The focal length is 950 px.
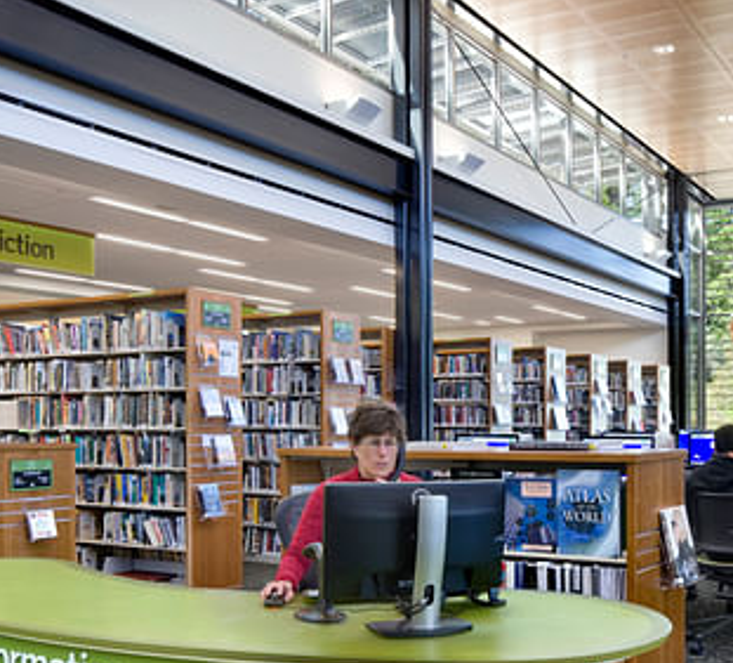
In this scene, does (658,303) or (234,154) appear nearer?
(234,154)

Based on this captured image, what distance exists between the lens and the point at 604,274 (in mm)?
14962

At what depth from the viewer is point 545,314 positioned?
664 inches

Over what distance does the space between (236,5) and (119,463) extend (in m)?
3.98

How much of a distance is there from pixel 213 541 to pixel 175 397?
120cm

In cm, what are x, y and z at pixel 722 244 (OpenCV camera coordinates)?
(722, -177, 1883)

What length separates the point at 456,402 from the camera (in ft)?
38.4

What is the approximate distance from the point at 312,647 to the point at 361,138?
716 centimetres

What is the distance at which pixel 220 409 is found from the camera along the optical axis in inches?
299

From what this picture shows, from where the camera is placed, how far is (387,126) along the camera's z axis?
32.1 feet

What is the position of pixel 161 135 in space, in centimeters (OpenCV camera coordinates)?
(-152, -146, 748)

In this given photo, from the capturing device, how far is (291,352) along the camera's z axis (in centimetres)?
913

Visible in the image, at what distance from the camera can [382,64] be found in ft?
32.4

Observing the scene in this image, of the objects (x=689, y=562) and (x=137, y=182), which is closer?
(x=689, y=562)

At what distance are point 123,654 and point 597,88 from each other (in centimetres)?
1222

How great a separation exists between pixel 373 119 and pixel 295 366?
254 cm

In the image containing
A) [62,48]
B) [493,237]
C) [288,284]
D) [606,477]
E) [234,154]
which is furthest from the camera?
[288,284]

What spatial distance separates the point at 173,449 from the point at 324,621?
17.2ft

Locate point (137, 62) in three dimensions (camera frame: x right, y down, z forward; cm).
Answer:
(-161, -190, 715)

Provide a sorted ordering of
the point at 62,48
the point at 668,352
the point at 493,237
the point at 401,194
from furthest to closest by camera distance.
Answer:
the point at 668,352 > the point at 493,237 > the point at 401,194 > the point at 62,48

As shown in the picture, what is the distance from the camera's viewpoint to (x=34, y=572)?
3682 millimetres

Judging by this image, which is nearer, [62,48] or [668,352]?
[62,48]

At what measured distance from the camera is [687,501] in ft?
18.6
